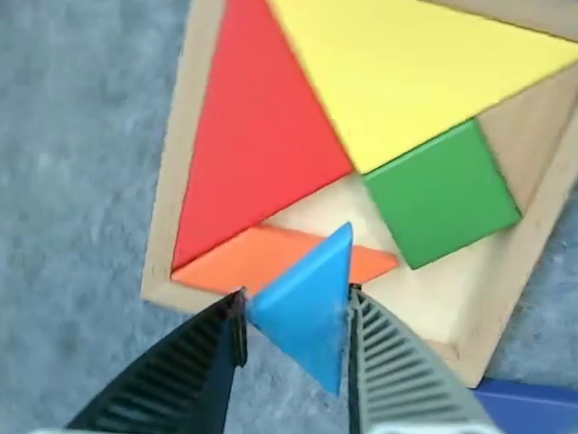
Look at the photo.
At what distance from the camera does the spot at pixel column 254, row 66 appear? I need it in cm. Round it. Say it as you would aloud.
thirteen centimetres
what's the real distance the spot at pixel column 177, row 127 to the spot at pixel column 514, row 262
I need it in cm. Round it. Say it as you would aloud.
eleven centimetres
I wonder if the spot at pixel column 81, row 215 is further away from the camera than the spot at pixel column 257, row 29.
yes
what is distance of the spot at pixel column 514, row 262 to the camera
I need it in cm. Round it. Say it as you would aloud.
fourteen centimetres
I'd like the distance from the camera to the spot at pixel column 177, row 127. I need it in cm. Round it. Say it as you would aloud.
fourteen centimetres
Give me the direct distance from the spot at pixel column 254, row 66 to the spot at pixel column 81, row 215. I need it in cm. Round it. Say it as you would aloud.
eight centimetres
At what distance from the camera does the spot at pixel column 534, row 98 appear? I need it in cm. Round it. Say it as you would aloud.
thirteen centimetres
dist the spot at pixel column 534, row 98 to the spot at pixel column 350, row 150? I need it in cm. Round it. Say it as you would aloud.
five centimetres
